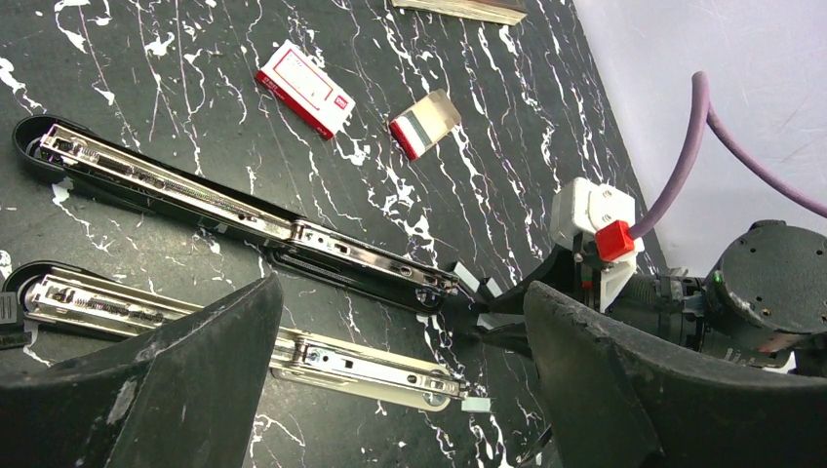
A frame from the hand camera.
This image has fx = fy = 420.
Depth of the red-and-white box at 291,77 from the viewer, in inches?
Estimated at 12.1 in.
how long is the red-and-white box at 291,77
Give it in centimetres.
6.8 cm or so.
